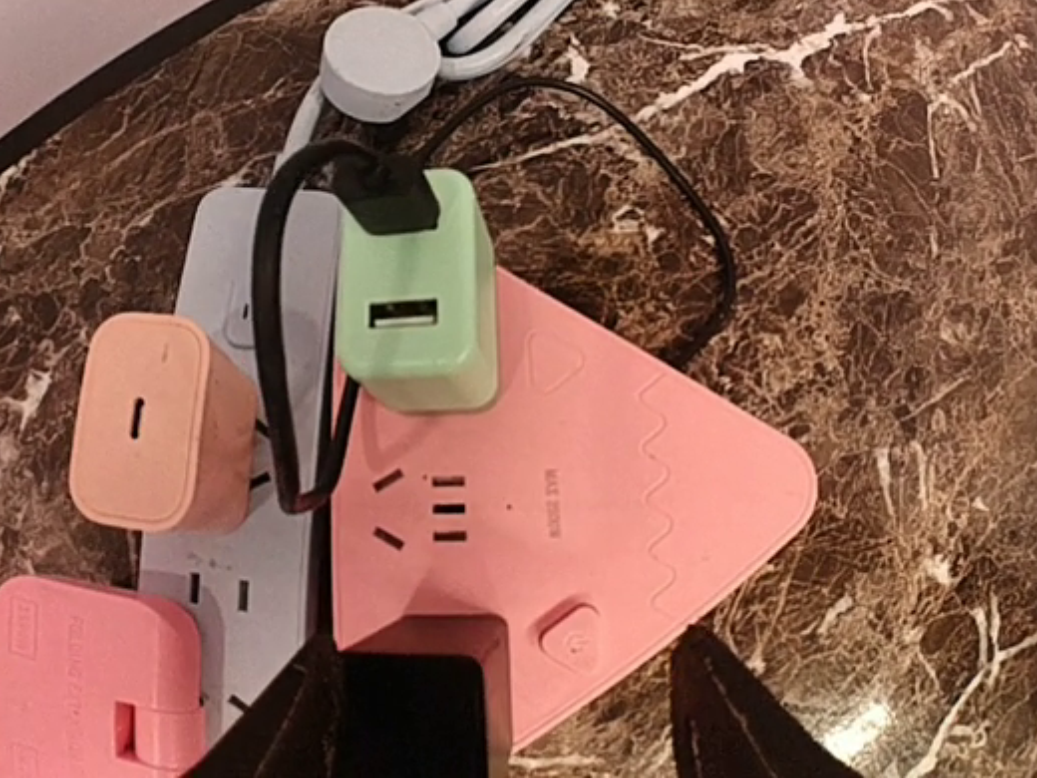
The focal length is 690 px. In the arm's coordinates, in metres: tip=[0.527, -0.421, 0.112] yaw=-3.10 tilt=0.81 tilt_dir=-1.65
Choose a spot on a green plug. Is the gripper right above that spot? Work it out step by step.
Green plug: at (417, 340)
Going straight down, the gripper lands at: (499, 651)
Error right in the picture ≈ -0.015 m
Error up in the picture ≈ 0.054 m
Picture right, in the arm's axes = (cos(yaw), sin(yaw)) = (cos(-3.10), sin(-3.10)) = (-0.999, -0.042)
Picture up, in the arm's axes = (-sin(yaw), cos(yaw)) = (0.042, -0.999)
Move = error right × picture right + error up × picture up = -0.015 × (-0.999, -0.042) + 0.054 × (0.042, -0.999) = (0.017, -0.053) m
New position = tip + move = (0.527, -0.421) + (0.017, -0.053) = (0.544, -0.474) m
Distance to move = √(0.017² + (-0.053)²) = 0.056 m
Lined up (within 0.02 m)? 0.056 ≥ 0.02, so no
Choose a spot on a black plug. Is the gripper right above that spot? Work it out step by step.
Black plug: at (385, 194)
Going straight down, the gripper lands at: (499, 651)
Error right in the picture ≈ -0.021 m
Error up in the picture ≈ 0.074 m
Picture right, in the arm's axes = (cos(yaw), sin(yaw)) = (cos(-3.10), sin(-3.10)) = (-0.999, -0.042)
Picture up, in the arm's axes = (-sin(yaw), cos(yaw)) = (0.042, -0.999)
Move = error right × picture right + error up × picture up = -0.021 × (-0.999, -0.042) + 0.074 × (0.042, -0.999) = (0.024, -0.073) m
New position = tip + move = (0.527, -0.421) + (0.024, -0.073) = (0.551, -0.494) m
Distance to move = √(0.024² + (-0.073)²) = 0.077 m
Lined up (within 0.02 m)? 0.077 ≥ 0.02, so no
